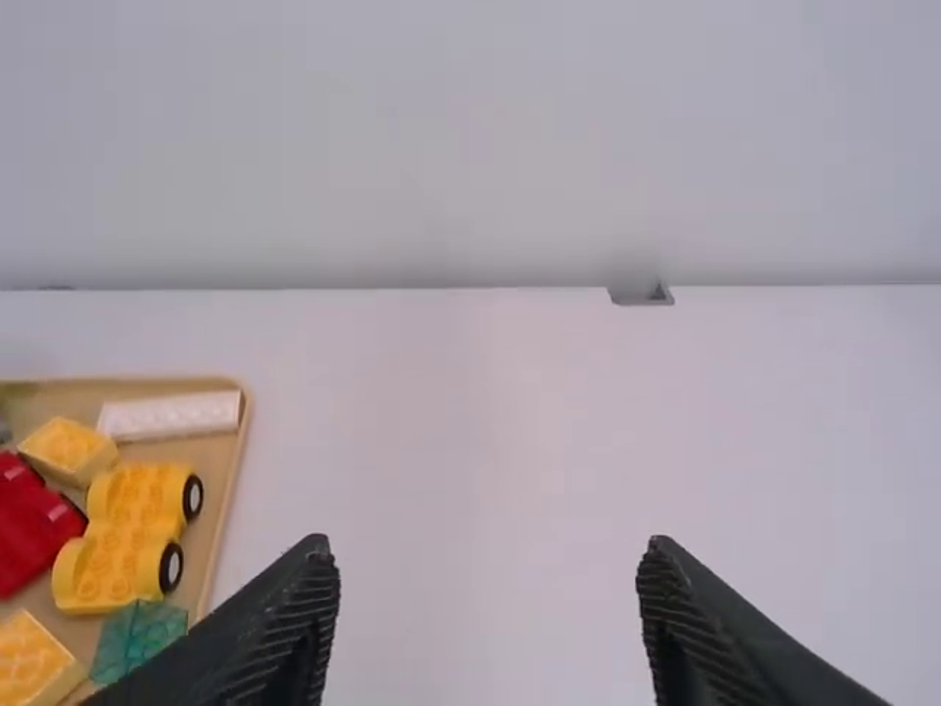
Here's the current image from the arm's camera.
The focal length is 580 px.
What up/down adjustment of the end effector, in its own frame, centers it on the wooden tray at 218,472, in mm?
For the arm to point straight at the wooden tray at 218,472, its up/down shift in the end effector's frame is 176 mm down.
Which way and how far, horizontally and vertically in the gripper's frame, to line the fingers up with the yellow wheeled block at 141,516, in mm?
Aligning the claw with the yellow wheeled block at 141,516 in the gripper's own frame takes 209 mm left and 167 mm down.
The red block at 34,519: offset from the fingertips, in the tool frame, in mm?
Measured from the fingertips in the end effector's frame, the red block at 34,519 lies 269 mm left, 164 mm down and 193 mm forward.
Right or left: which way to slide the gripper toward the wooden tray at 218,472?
To line up with the wooden tray at 218,472, the gripper must shift left.
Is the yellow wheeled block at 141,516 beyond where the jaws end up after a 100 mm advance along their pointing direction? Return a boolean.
True
